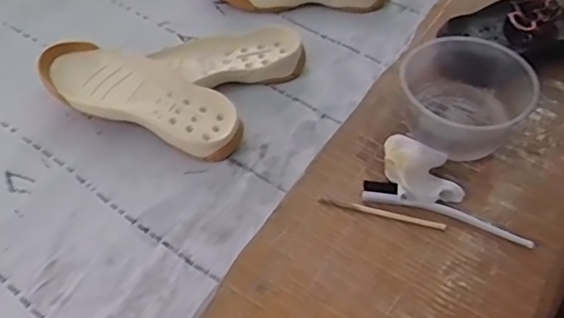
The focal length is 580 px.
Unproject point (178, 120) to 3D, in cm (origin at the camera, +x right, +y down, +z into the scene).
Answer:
(-12.0, -4.5, 67.5)

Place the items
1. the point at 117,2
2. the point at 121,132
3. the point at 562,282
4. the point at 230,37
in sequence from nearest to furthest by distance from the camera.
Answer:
the point at 562,282 < the point at 121,132 < the point at 230,37 < the point at 117,2

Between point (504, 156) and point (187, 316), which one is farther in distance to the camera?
point (504, 156)

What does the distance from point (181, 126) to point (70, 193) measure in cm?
14.2

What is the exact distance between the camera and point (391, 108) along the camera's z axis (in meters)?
0.675

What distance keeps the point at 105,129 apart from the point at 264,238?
10.25 inches

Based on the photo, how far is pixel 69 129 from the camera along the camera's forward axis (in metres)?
0.695

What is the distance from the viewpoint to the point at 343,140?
63.5 centimetres

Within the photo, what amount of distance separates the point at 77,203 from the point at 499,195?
449mm

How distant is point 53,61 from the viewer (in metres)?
0.694

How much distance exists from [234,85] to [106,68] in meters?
0.156

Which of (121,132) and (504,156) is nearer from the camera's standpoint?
(504,156)

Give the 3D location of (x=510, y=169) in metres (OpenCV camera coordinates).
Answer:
(0.243, 0.012, 0.608)

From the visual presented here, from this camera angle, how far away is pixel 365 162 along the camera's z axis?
0.620 m

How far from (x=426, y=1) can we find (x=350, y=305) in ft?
1.665

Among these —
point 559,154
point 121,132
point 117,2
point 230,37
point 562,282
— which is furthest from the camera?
point 117,2

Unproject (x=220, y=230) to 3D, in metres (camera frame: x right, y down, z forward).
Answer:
(-0.065, 0.076, 0.607)

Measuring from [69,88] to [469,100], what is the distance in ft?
1.527

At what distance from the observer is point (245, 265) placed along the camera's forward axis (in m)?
0.540

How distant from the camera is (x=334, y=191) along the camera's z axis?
1.938 ft

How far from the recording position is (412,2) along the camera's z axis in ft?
2.765

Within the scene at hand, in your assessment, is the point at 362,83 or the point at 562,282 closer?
the point at 562,282

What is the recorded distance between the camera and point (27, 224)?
0.614 metres
